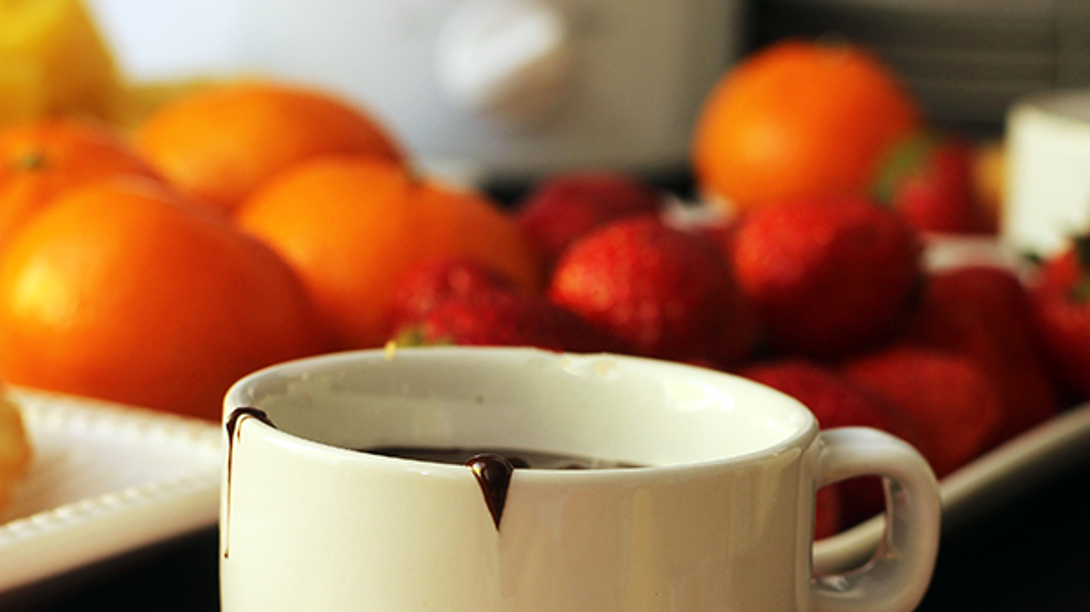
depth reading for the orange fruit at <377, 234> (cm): 65.0
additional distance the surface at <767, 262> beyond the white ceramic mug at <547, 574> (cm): 18.8
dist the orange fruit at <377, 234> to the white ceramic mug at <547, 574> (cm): 22.2
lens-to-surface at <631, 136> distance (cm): 90.7
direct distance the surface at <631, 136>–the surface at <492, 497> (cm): 48.1
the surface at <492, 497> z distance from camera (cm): 43.8
